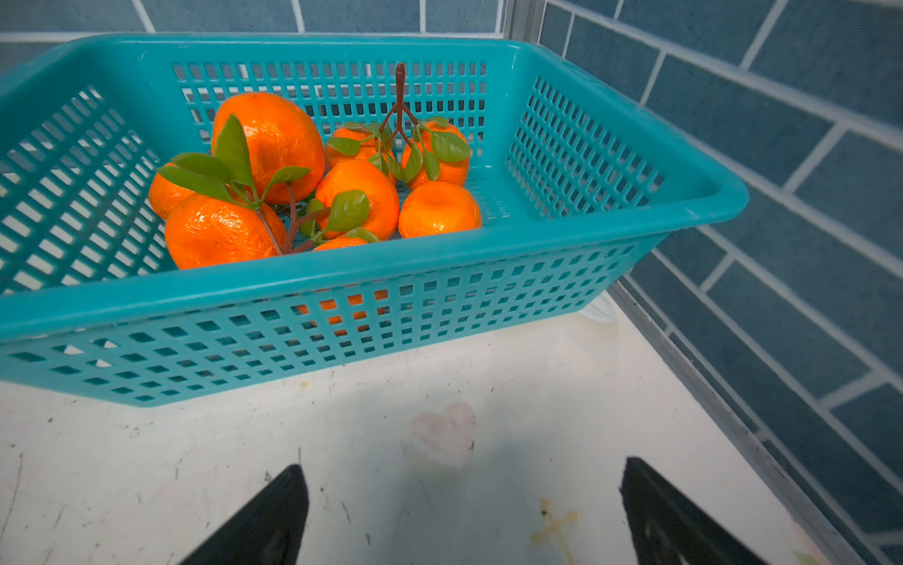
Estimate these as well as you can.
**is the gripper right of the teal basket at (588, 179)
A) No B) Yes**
A

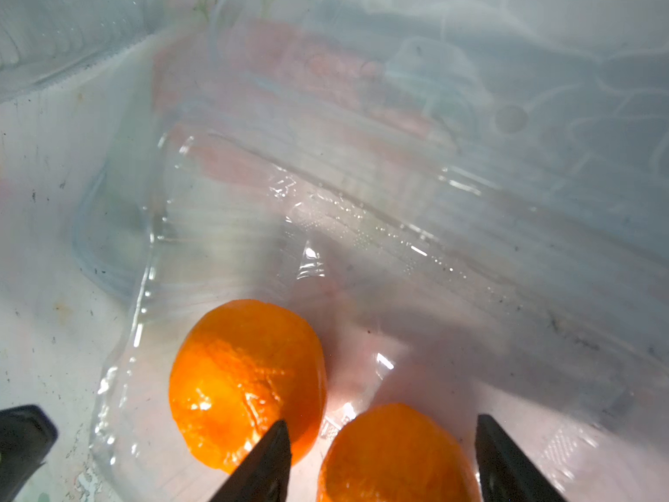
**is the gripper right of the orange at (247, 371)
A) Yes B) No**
A

